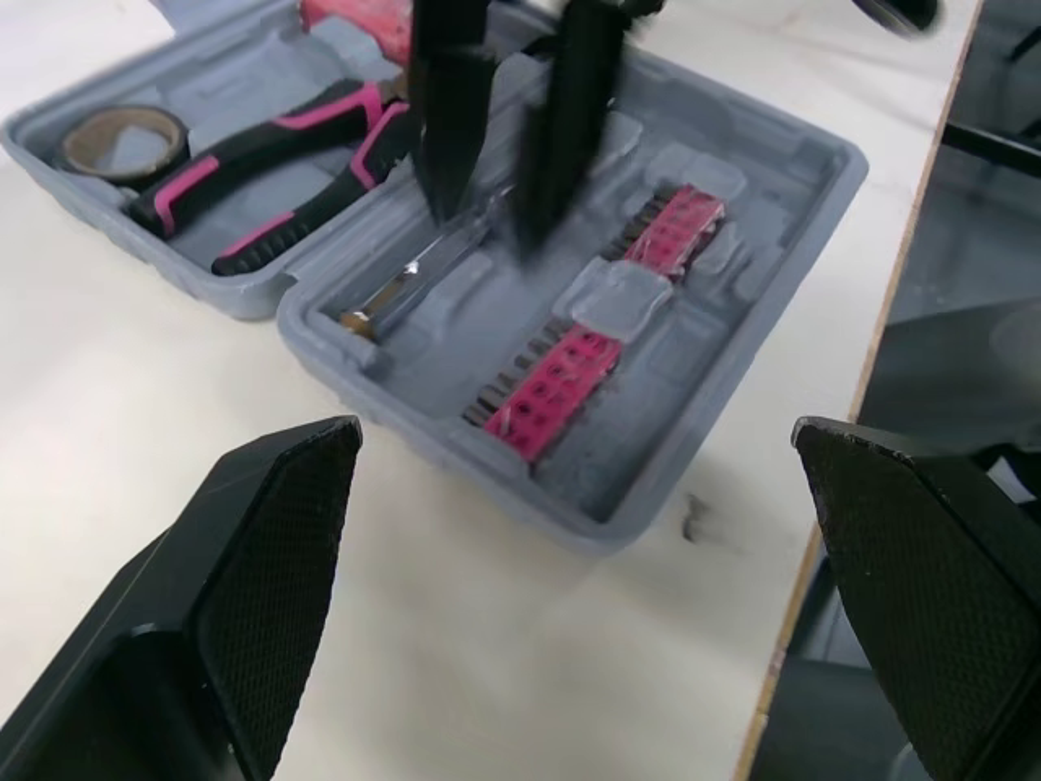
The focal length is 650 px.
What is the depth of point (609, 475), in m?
0.175
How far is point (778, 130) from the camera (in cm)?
25.4
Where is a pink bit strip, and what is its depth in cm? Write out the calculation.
Pixel: (568, 368)
Edge pixels: (533, 369), (578, 409)
Span in pixels = √((578 − 533)² + (409 − 369)²) = 60 px
Actual span ≈ 1.7 cm
Depth = focal length × actual span ÷ span in pixels = 650 × 1.7 ÷ 60 = 18.4 cm
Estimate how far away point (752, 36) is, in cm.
32.8
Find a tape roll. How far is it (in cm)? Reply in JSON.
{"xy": [116, 140], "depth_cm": 22.7}
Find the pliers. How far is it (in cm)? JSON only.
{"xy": [278, 153], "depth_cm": 22.8}
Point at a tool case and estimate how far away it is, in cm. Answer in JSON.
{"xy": [742, 350], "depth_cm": 19.1}
